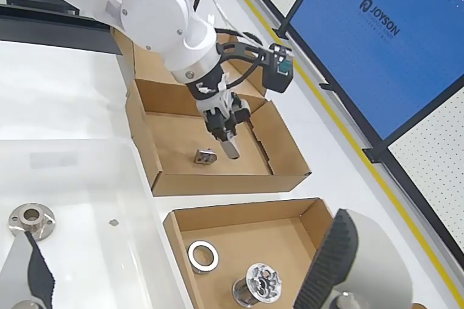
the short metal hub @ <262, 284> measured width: 2.6 inches
